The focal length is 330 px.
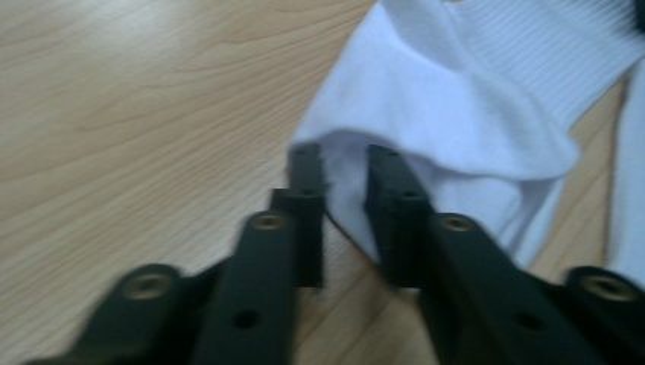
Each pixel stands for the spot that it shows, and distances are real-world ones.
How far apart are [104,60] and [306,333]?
0.418ft

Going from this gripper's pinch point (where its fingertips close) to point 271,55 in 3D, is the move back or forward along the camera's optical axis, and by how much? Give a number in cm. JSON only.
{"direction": "forward", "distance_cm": 2.5}

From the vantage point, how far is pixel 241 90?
0.128 m

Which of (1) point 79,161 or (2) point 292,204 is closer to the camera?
(2) point 292,204

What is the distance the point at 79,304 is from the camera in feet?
0.311

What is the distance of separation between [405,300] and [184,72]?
11.7 cm

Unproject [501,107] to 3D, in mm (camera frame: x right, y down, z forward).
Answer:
(66, -28, 122)

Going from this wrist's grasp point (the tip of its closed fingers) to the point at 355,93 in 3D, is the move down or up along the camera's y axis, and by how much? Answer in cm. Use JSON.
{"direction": "up", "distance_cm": 3.3}

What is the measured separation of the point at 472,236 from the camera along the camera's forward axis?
0.231 feet

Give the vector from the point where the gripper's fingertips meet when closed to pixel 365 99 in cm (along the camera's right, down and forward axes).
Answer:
(0.5, -3.1, 0.2)

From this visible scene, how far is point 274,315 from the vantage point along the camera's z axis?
51mm

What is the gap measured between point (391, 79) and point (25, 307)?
0.444 feet

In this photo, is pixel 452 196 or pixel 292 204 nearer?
pixel 292 204

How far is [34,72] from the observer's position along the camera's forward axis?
0.124 meters

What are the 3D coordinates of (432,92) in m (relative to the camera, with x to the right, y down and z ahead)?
(0.041, -0.034, 0.123)

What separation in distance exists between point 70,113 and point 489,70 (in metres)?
0.159

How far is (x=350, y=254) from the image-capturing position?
0.332 feet

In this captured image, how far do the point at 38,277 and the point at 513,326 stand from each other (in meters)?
0.122

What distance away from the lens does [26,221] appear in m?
0.103

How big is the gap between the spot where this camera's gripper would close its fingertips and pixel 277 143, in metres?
0.032

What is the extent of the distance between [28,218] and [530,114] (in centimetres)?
17.3

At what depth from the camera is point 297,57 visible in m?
0.137

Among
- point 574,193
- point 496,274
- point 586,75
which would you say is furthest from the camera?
point 586,75

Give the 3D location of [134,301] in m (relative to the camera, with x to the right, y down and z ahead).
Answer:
(-0.032, 0.020, 0.056)

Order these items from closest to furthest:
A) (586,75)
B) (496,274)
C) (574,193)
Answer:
(496,274) → (574,193) → (586,75)

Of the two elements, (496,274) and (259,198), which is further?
(259,198)

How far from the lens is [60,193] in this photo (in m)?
0.107
